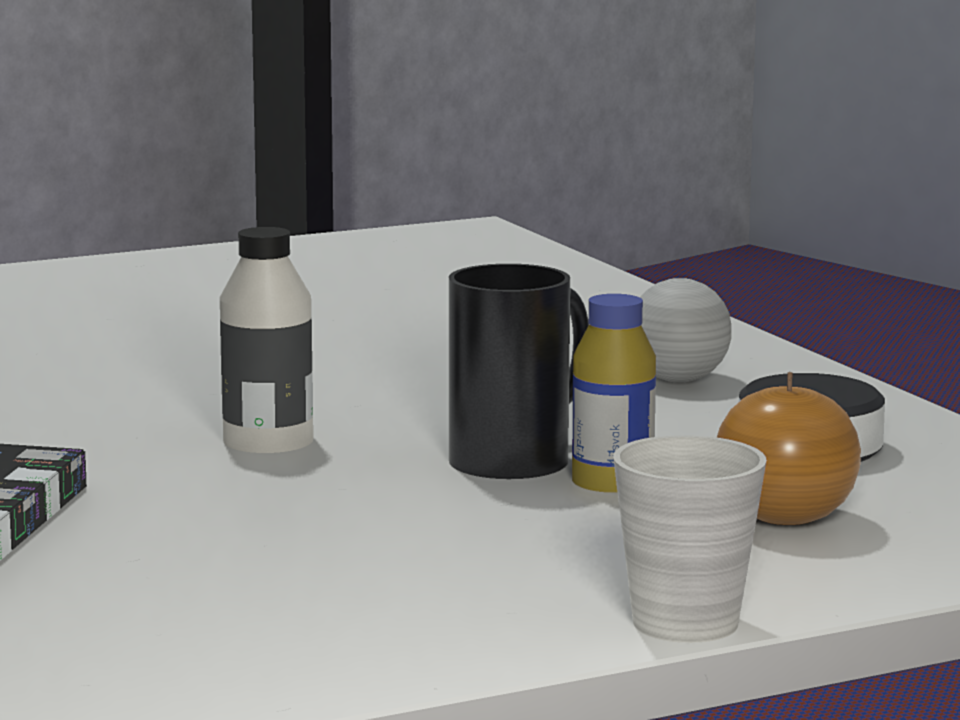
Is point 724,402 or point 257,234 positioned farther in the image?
point 724,402

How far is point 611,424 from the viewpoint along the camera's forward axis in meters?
1.389

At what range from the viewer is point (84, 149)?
14.501 feet

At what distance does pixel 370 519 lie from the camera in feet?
4.441

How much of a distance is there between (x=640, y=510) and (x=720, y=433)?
0.184 meters

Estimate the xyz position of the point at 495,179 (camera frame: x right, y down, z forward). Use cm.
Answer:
(3.1, -36.6, 510.1)

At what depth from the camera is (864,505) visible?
54.26 inches

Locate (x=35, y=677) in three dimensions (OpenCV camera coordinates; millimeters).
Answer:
(-201, 144, 1139)

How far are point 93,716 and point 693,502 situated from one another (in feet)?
0.941

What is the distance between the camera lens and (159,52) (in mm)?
4487

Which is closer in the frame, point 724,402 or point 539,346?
point 539,346

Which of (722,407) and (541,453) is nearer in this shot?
(541,453)

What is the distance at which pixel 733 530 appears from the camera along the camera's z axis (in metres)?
1.166

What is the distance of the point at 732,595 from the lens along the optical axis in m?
1.181

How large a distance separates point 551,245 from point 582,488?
24.59 inches

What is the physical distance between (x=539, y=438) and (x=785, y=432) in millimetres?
167

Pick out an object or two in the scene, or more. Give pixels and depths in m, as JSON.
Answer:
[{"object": "ball", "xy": [685, 328], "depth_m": 1.580}, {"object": "bottle", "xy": [266, 348], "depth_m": 1.453}]

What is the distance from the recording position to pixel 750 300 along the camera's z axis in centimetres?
515.4
